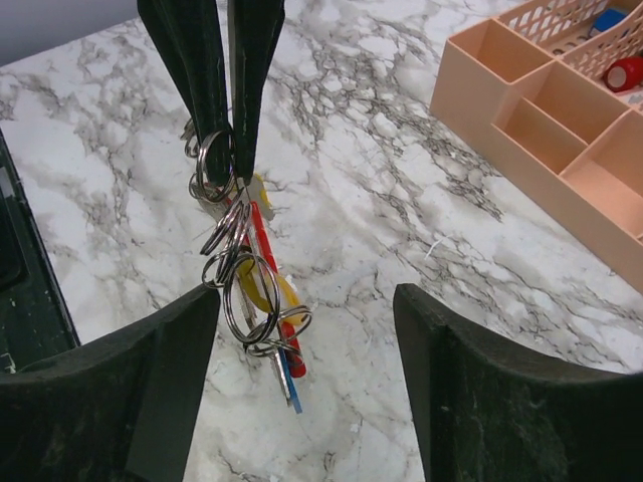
| the spot at pixel (526, 188) range from camera | 39cm |
| the spot at pixel (411, 103) camera distance | 46cm |
| the spot at pixel (199, 118) range from camera | 12cm |
| camera-to-spot at pixel (70, 329) distance | 34cm |
| 3D dist the spot at pixel (70, 329) to the spot at pixel (199, 118) | 30cm |
